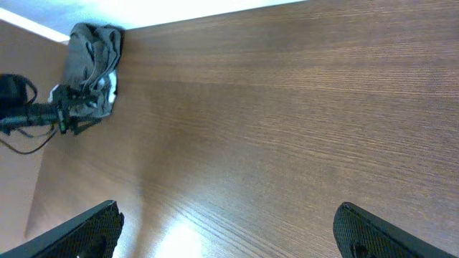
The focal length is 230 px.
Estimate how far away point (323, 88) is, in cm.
34.3
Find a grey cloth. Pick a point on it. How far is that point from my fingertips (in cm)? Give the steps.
Where the fingertips would meet: pixel (226, 213), depth ~ 9.5 cm
Grey cloth: pixel (95, 43), depth ~ 63.2 cm
Ahead = object depth - fingertip depth = 63.2 - 9.5 = 53.7 cm
Right of the fingertips ~ -36.2 cm
Down from the fingertips ~ -26.7 cm
Distance = sqrt(ahead**2 + right**2 + down**2) = sqrt(53.7**2 + (-36.2)**2 + (-26.7)**2) = 70.1 cm
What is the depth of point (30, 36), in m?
0.84
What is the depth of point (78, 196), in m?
0.70
